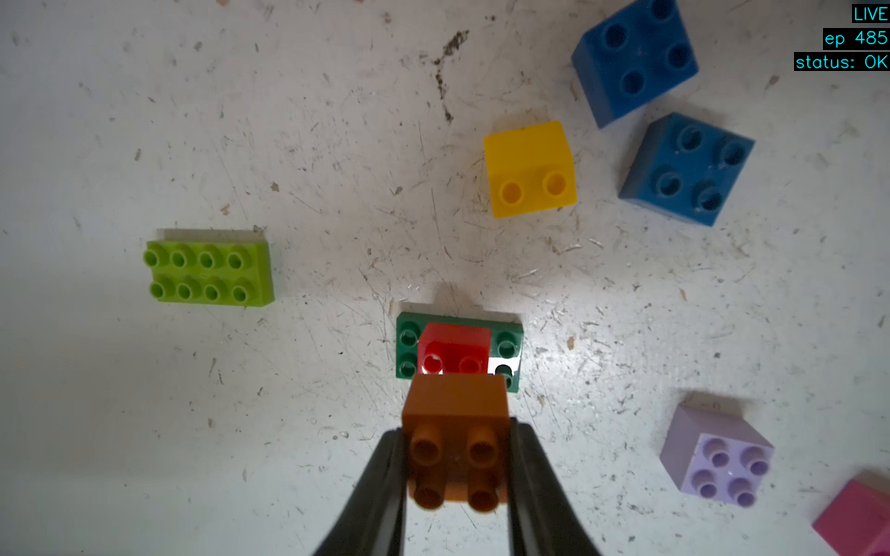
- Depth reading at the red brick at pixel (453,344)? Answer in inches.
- Around 5.4 inches
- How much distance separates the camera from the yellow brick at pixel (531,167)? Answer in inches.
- Around 4.7 inches
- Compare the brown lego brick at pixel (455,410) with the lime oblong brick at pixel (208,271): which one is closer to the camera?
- The brown lego brick
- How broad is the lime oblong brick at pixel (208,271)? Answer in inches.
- Around 1.2 inches
